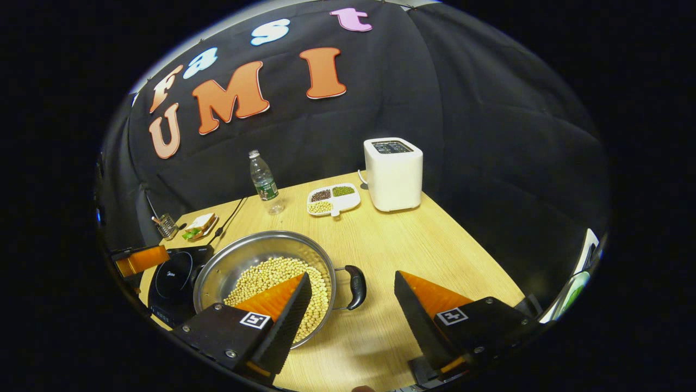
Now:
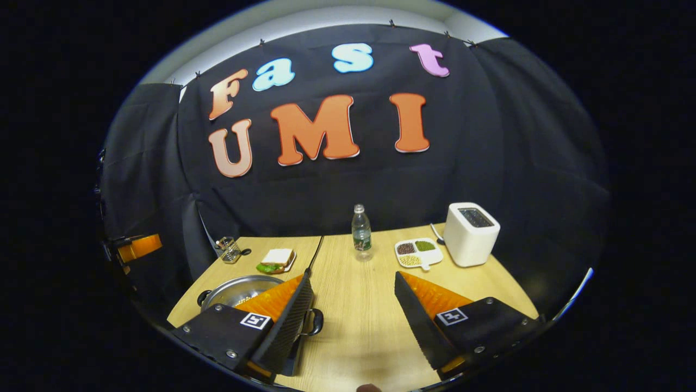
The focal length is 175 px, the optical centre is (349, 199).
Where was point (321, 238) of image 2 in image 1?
[244, 199]
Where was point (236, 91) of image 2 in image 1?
[171, 84]
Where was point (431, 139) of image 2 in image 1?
[348, 84]
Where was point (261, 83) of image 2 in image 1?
[190, 71]
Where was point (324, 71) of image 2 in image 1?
[242, 48]
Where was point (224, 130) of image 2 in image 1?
[159, 118]
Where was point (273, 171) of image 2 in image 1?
[197, 142]
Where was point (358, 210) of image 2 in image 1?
[252, 155]
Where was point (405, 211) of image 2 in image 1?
[326, 160]
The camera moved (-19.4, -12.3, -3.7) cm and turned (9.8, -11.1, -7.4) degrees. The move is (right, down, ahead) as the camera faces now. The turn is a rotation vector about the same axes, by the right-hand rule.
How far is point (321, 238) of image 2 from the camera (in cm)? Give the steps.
Same point in image 1: (244, 199)
Lens distortion: too large to triangulate
Depth by eye ≈ 75.2 cm
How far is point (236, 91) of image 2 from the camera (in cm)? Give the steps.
Same point in image 1: (171, 84)
Lens distortion: too large to triangulate
Depth by eye ≈ 55.8 cm
